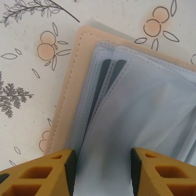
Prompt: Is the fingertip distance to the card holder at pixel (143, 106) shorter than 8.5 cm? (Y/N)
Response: Y

